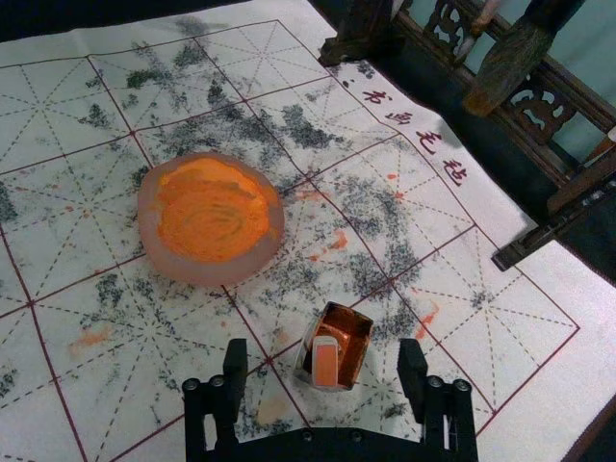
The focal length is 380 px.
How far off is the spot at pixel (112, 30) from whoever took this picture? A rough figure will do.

I'd estimate 35 cm.

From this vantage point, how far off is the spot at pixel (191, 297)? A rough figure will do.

Close to 23 cm.

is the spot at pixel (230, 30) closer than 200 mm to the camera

No

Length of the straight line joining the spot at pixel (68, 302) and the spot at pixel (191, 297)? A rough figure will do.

Just about 7 cm.

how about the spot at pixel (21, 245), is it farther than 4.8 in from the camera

Yes

